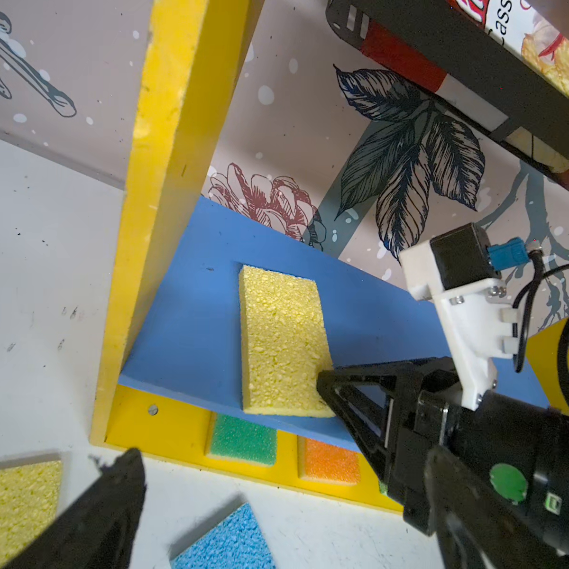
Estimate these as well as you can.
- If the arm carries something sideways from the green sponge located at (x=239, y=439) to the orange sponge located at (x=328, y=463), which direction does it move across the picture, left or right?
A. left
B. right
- B
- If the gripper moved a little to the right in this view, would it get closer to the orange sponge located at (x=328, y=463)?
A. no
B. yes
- B
